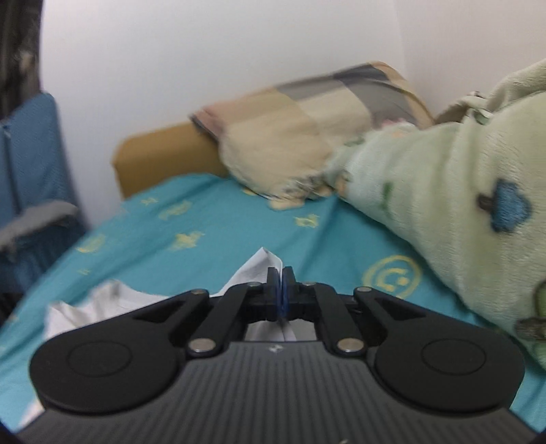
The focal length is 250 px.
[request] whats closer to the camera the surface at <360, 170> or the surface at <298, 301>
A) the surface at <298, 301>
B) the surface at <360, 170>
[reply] A
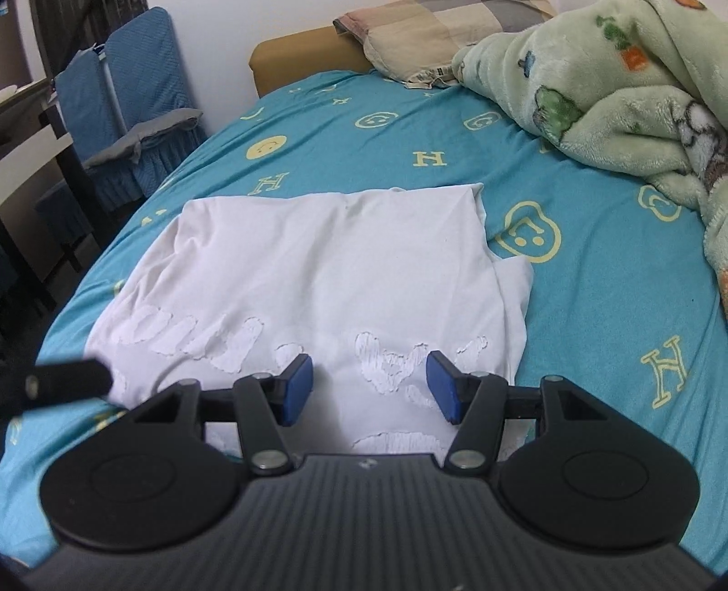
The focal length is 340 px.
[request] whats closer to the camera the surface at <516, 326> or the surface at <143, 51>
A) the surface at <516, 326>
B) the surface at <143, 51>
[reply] A
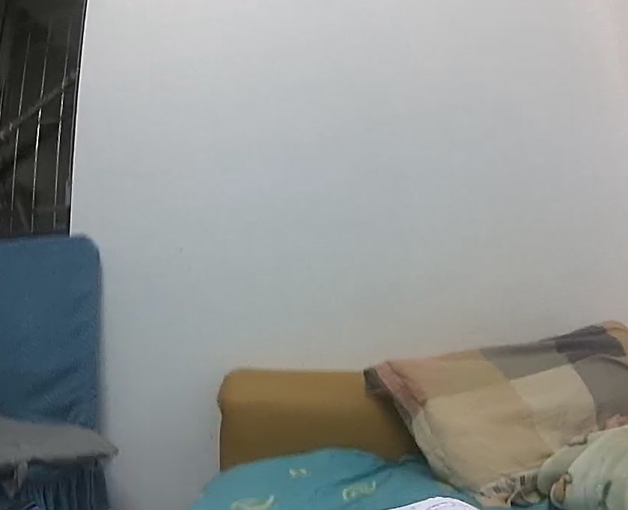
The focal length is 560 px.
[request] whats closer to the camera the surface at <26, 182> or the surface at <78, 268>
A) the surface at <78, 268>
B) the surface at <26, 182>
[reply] A
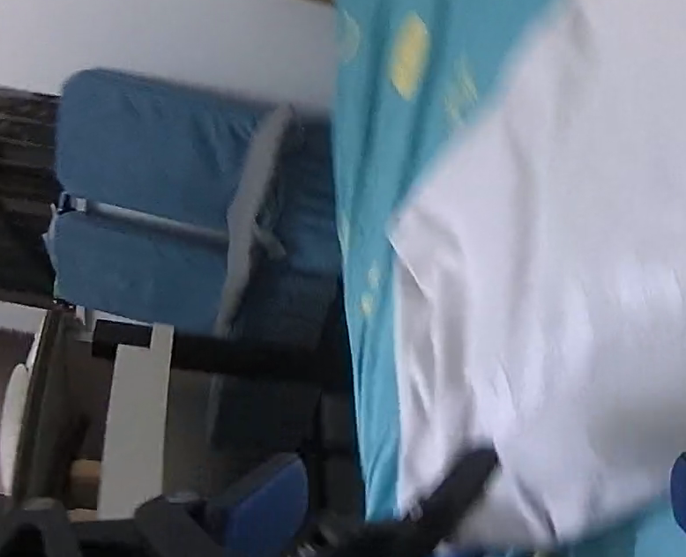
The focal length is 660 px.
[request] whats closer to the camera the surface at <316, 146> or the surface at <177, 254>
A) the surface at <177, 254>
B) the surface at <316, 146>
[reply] B
